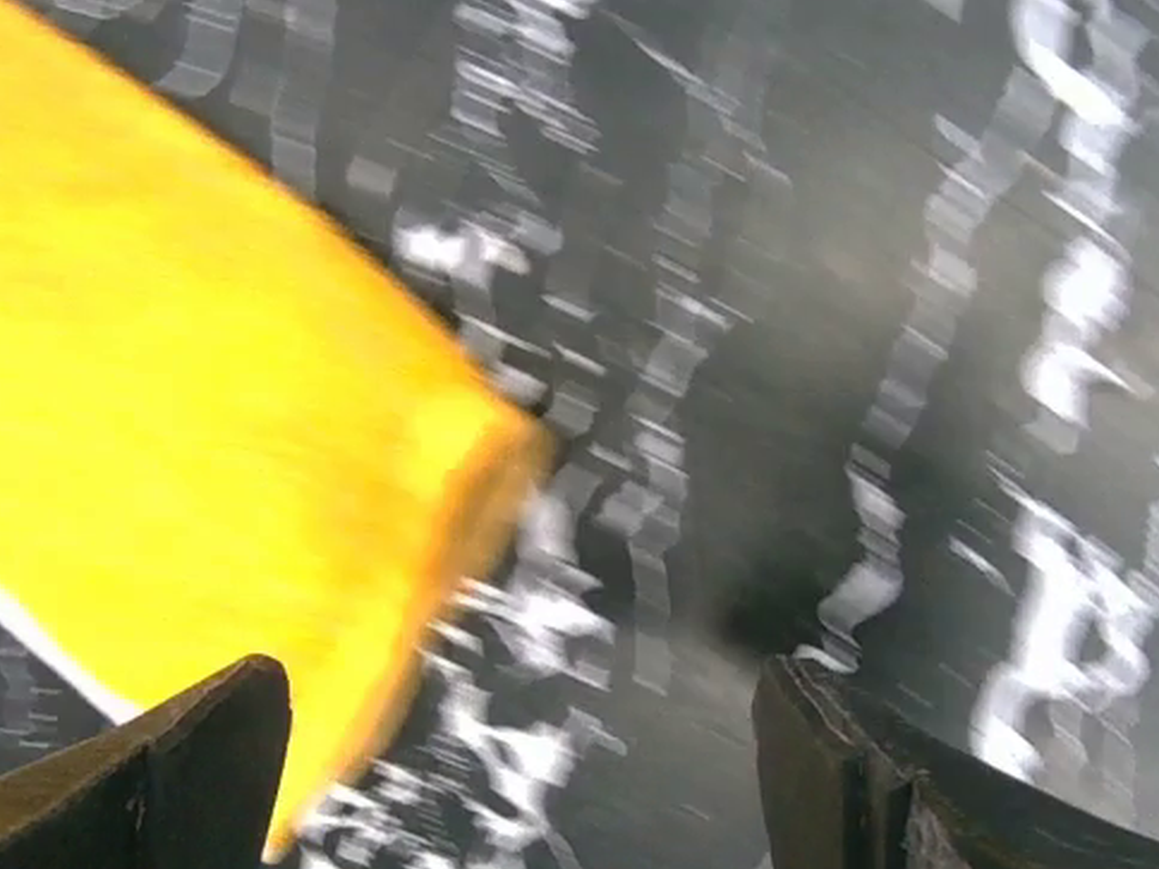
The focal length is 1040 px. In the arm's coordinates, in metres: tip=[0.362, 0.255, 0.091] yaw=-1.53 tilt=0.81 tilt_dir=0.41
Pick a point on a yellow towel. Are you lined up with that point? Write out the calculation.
Yellow towel: at (92, 365)
Where the gripper would land, going straight down: (649, 596)
Gap right in the image ≈ -0.136 m
Gap up in the image ≈ 0.050 m
Image right, in the arm's axes = (cos(yaw), sin(yaw)) = (cos(-1.53), sin(-1.53)) = (0.041, -0.999)
Image up, in the arm's axes = (-sin(yaw), cos(yaw)) = (0.999, 0.041)
Move = gap right · image right + gap up · image up = -0.136 · (0.041, -0.999) + 0.050 · (0.999, 0.041) = (0.044, 0.138) m
Target = tip + move = (0.362, 0.255) + (0.044, 0.138) = (0.406, 0.393) m
Length of the move = √(0.044² + 0.138²) = 0.145 m
Lined up (within 0.02 m)? 0.145 ≥ 0.02, so no
